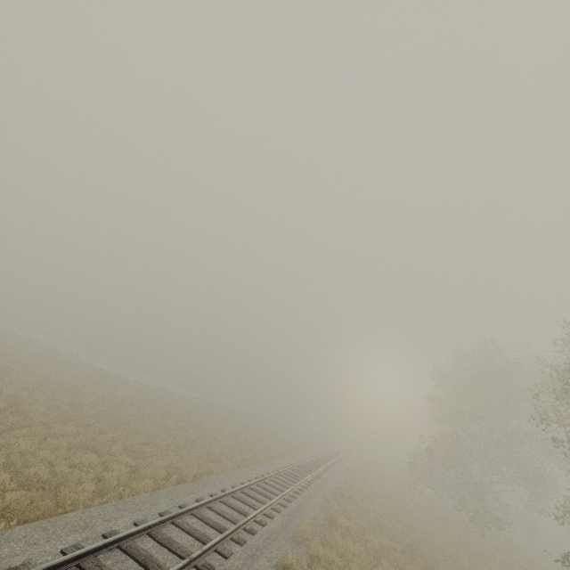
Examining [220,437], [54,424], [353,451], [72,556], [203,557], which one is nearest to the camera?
[72,556]

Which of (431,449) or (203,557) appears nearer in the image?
(203,557)

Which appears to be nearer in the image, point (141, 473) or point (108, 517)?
point (108, 517)

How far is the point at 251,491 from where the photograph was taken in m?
13.9

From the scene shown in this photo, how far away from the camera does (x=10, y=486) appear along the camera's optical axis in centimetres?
787

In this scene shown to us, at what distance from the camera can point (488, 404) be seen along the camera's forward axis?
91.5ft

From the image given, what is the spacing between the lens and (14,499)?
748 centimetres

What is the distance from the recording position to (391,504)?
965 inches

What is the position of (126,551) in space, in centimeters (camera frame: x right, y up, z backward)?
(-368, -617, -659)

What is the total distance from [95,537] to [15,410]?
34.6ft

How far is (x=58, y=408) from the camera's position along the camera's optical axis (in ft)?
54.9

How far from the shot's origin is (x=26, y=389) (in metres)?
17.6

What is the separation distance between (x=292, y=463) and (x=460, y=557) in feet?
40.5

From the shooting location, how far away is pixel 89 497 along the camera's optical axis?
888cm

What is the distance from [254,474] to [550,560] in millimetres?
31369

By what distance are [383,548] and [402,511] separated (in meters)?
11.9

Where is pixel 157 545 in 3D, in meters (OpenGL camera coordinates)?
(-3.27, -6.66, -7.29)

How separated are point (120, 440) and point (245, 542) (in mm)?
9522

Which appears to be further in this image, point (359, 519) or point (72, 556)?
point (359, 519)

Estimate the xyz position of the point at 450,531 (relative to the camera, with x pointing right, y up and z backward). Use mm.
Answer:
(12853, -19158, -22172)

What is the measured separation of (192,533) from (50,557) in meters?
3.73

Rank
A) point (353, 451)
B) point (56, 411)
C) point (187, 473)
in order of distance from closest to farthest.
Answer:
point (187, 473)
point (56, 411)
point (353, 451)
